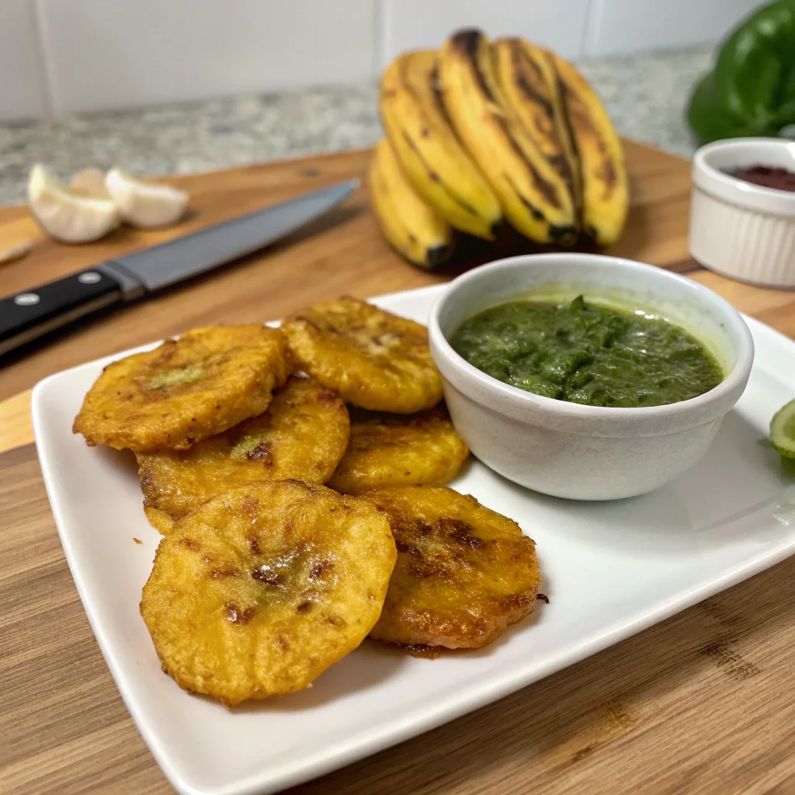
How wide should I open the fingers to get around the peeled garlic clove at (68, 210), in metres?
0.022 meters

How wide should I open the fingers to get around the fried plantain slice at (267, 588), in metres?
0.070 meters

How wide should I open the fingers to get around the stack of tostones, in metres?
0.138 meters

How much does the bowl rim at (584, 411) measure along its longest side, in metres?
0.095 meters

What's the as-the-crow-flies distance from the peeled garlic clove at (68, 210) to the fried plantain slice at (267, 588), in metres?
0.288 meters

What is the longest measurement of the peeled garlic clove at (68, 210), in metres?
0.042 meters

